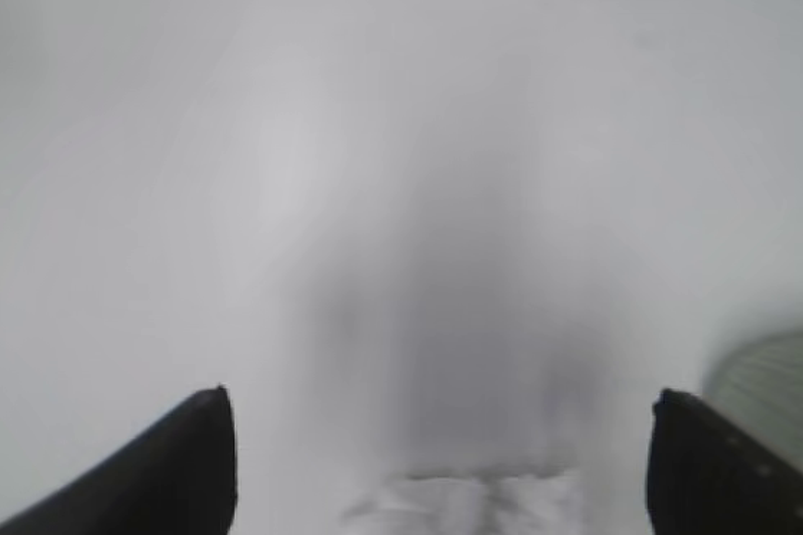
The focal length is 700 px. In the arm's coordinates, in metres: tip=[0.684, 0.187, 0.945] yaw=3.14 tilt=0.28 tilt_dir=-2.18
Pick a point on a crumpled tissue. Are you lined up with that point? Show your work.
Crumpled tissue: at (462, 519)
Going straight down, the gripper lands at: (368, 285)
Error right in the image ≈ 0.036 m
Error up in the image ≈ -0.092 m
Image right, in the arm's axes = (cos(yaw), sin(yaw)) = (cos(3.14), sin(3.14)) = (-1.000, 0.002)
Image up, in the arm's axes = (-sin(yaw), cos(yaw)) = (-0.002, -1.000)
Move = error right × image right + error up × image up = 0.036 × (-1.000, 0.002) + (-0.092) × (-0.002, -1.000) = (-0.036, 0.092) m
New position = tip + move = (0.684, 0.187) + (-0.036, 0.092) = (0.648, 0.279) m
Length of the move = √((-0.036)² + 0.092²) = 0.099 m
Lined up (within 0.02 m)? 0.099 ≥ 0.02, so no
